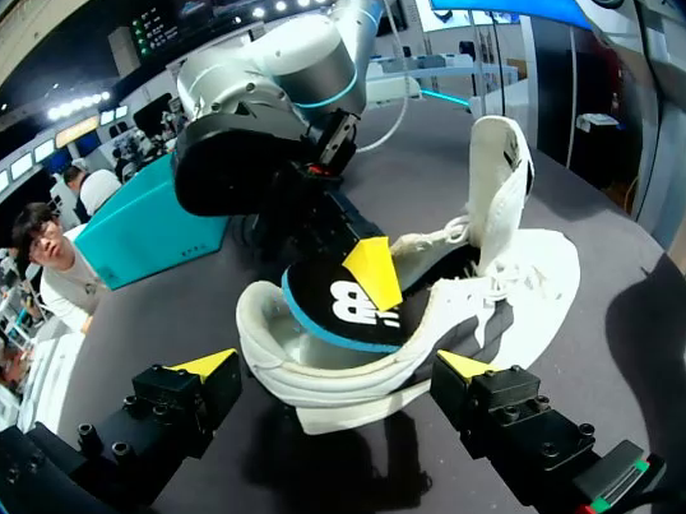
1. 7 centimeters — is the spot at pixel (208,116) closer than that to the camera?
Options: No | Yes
No
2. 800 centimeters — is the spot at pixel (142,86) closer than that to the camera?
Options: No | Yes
Yes
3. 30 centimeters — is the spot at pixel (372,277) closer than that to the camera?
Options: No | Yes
Yes
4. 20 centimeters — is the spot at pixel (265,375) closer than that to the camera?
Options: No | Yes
Yes
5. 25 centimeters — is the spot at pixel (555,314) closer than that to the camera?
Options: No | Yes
Yes
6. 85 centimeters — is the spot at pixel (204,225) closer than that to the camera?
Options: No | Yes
Yes
